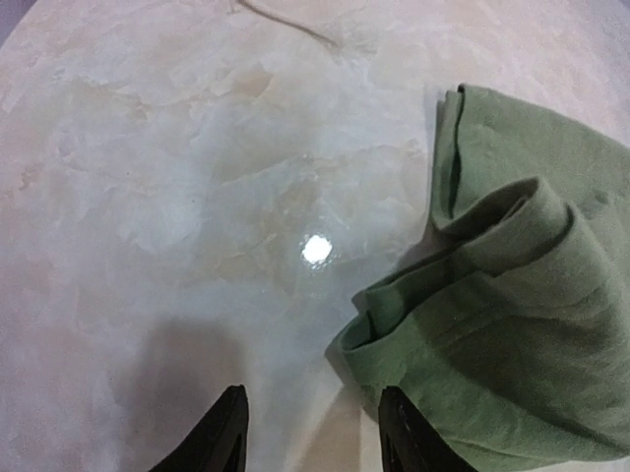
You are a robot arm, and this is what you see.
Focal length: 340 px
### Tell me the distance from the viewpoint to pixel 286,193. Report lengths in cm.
12.9

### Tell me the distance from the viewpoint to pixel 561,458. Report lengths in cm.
8.6

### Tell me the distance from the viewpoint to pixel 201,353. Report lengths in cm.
11.0

